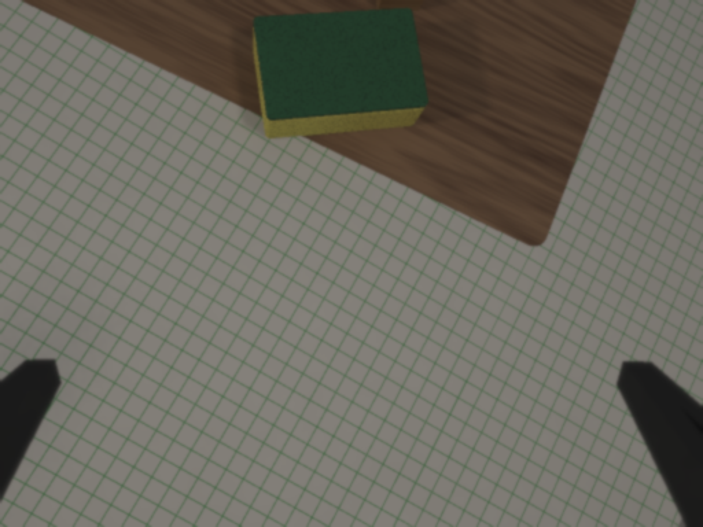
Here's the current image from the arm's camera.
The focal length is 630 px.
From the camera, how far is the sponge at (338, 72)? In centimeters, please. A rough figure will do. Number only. 41
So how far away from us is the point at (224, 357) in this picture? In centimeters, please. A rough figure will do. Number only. 40
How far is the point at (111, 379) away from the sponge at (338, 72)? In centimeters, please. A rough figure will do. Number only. 24
